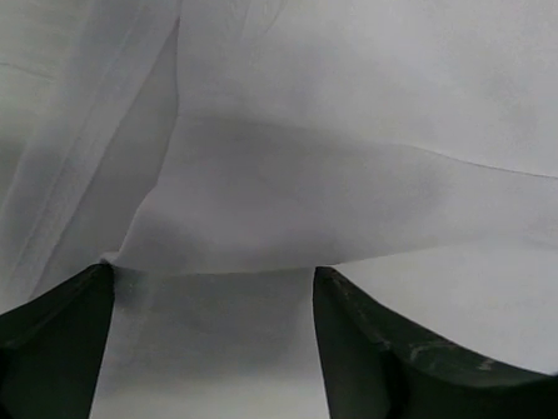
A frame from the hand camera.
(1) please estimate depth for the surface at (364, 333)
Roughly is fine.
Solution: 0.09 meters
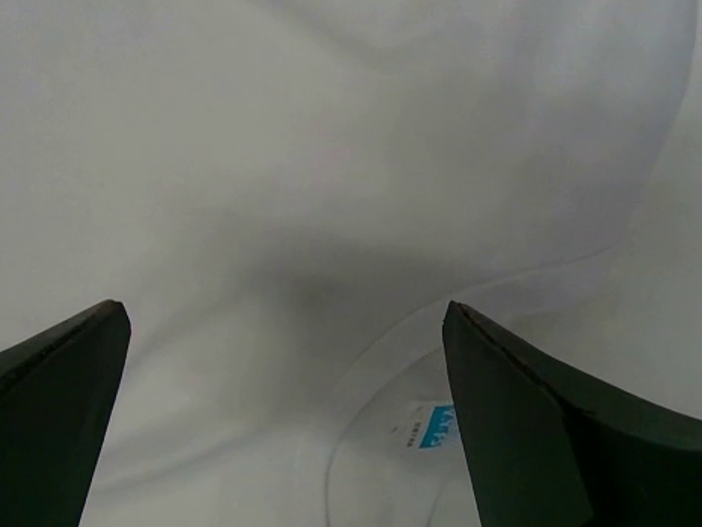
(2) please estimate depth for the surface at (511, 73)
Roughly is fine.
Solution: 0.19 meters
